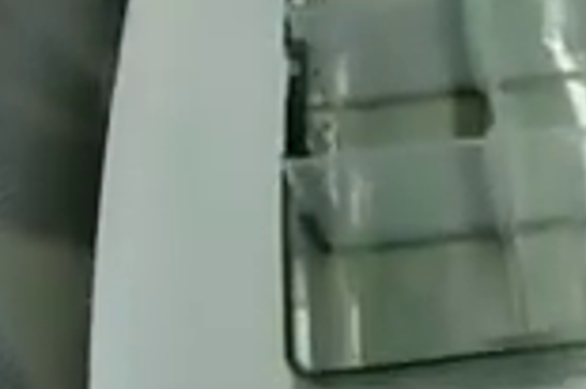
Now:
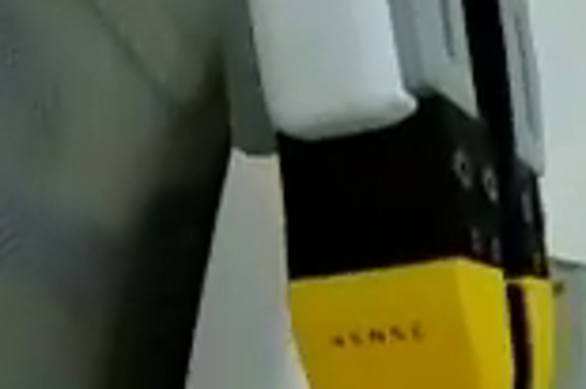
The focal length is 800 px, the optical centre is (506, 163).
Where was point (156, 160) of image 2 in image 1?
out of view
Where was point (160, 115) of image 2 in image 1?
out of view
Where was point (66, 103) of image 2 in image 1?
out of view
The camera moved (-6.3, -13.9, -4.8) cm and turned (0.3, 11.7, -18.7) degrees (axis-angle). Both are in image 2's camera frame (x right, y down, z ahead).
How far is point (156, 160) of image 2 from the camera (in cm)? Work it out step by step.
In image 1: out of view, so can't triangulate
Estimated depth ~ 31.4 cm
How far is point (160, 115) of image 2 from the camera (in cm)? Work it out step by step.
In image 1: out of view, so can't triangulate
Estimated depth ~ 31.9 cm
